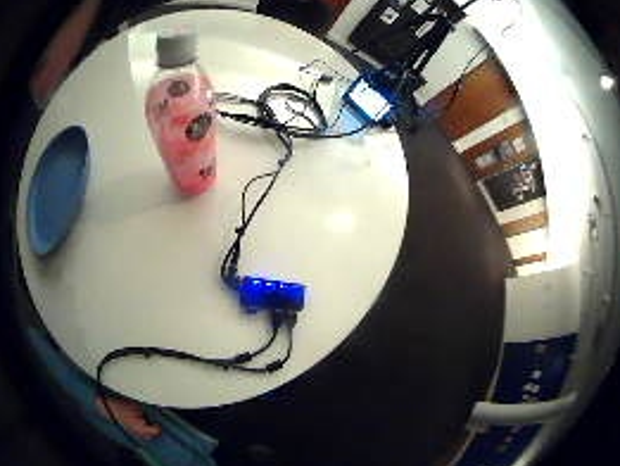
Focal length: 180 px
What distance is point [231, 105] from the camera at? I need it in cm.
29.1 centimetres.
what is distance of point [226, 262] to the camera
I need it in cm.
22.9 centimetres.
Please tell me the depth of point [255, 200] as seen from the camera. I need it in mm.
274 millimetres.
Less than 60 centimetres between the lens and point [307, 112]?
Yep.
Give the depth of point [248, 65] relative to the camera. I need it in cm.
34.0 centimetres.
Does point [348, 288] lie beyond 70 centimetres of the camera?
Nope.
